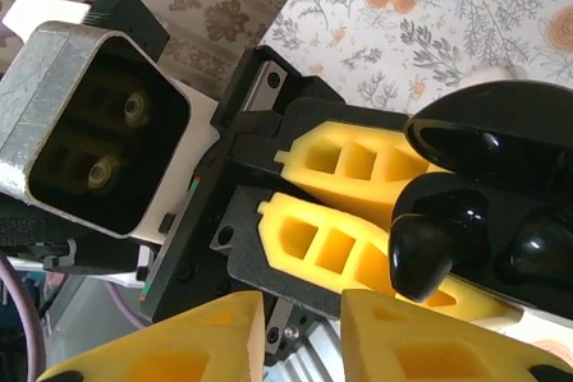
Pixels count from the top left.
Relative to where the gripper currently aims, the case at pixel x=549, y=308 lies 4.5cm to the right and 0.2cm up.
